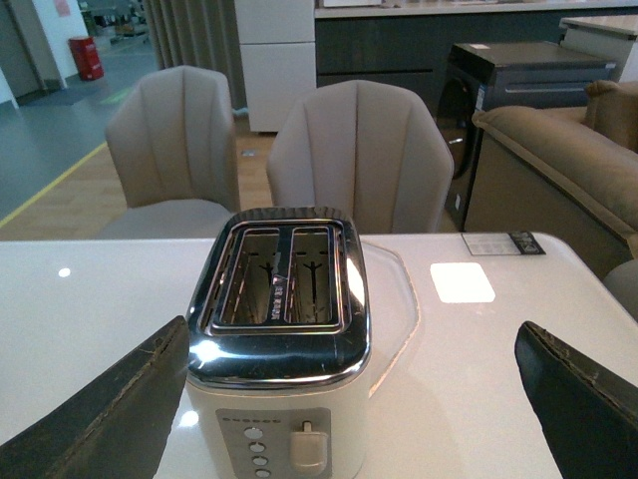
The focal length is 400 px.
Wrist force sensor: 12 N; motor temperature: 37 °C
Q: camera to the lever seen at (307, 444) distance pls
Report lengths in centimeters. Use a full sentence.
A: The camera's distance to the lever seen at (307, 444) comes out to 29.0 cm.
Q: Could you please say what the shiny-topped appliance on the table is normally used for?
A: It is normally used for toasting slices of bread.
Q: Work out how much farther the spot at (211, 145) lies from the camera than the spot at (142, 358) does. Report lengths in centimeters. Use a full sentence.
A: The camera's distance to the spot at (211, 145) is greater than its distance to the spot at (142, 358) by 129.8 cm.
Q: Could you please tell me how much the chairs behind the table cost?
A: Sorry, I can't tell from the photo.
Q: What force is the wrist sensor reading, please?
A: It reads 12 N.
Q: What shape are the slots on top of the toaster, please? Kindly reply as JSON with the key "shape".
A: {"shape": "rectangular"}
